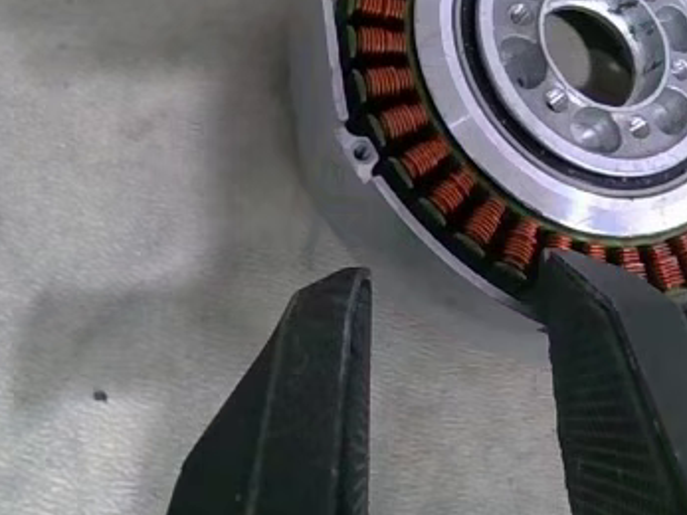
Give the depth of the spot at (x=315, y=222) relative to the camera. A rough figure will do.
Approximately 13 cm.
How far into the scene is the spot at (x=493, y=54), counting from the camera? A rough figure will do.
Approximately 11 cm.
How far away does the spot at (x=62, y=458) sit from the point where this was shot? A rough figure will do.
Approximately 11 cm.
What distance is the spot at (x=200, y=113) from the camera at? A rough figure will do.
Approximately 12 cm.
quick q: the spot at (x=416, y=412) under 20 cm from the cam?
Yep.
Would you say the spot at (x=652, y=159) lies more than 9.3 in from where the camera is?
Nope.
